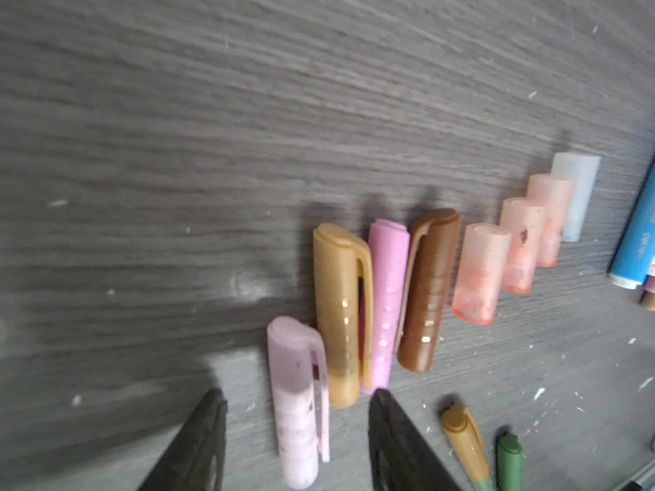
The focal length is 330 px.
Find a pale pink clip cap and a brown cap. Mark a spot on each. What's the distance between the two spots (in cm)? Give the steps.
Pale pink clip cap: pixel (294, 341), depth ≈ 9.2 cm
Brown cap: pixel (434, 233), depth ≈ 11.0 cm
Gap in the image plane ≈ 5.5 cm
Depth gap = 11.0 - 9.2 = 1.8 cm
Straight-line distance = sqrt(gap in the image plane^2 + depth gap^2) = sqrt(5.5^2 + 1.8^2) = 5.8 cm
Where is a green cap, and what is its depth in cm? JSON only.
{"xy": [509, 447], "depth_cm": 19.5}
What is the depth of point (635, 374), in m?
0.307
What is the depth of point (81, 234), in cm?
7.2
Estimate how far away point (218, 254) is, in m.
0.087
